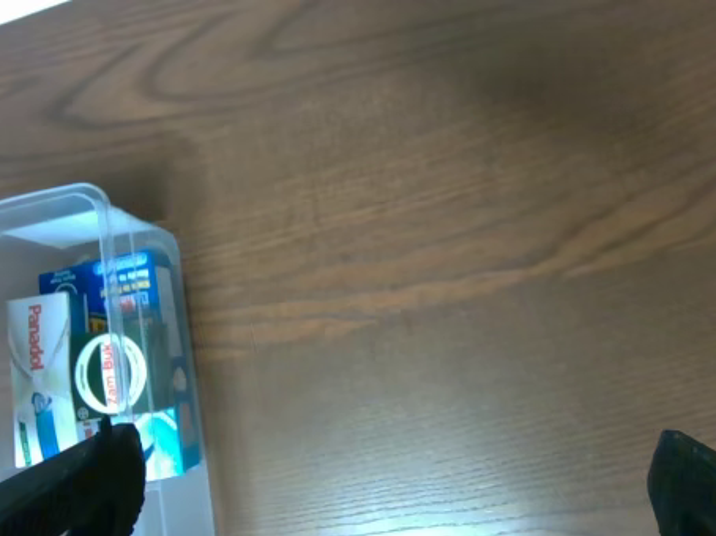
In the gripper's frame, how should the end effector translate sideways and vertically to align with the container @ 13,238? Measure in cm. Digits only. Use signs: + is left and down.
[29.0, 5.8]
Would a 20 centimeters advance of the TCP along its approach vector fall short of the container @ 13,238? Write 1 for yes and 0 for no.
1
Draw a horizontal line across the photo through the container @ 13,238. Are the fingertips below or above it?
below
